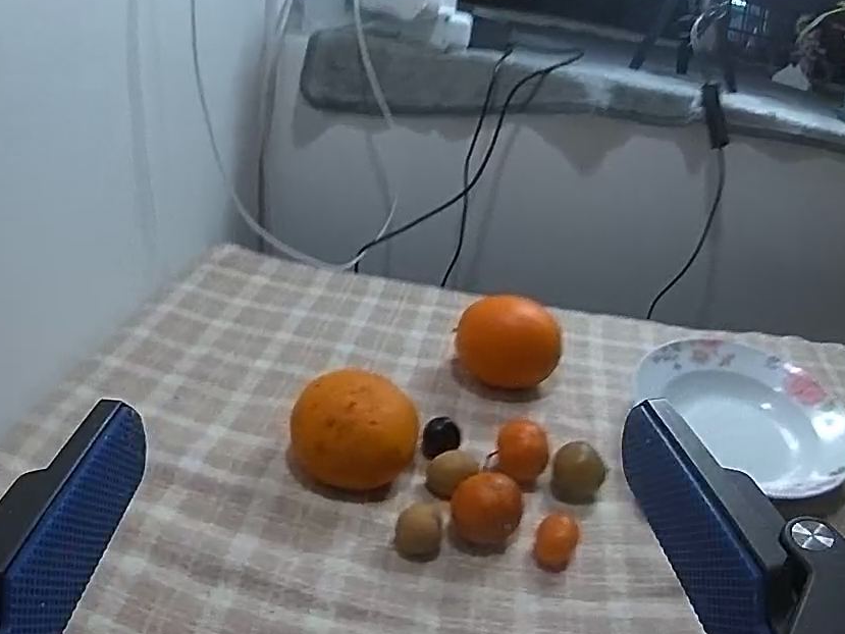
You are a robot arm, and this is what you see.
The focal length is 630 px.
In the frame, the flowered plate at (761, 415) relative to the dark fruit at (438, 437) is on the right.
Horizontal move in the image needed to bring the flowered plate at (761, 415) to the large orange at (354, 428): left.
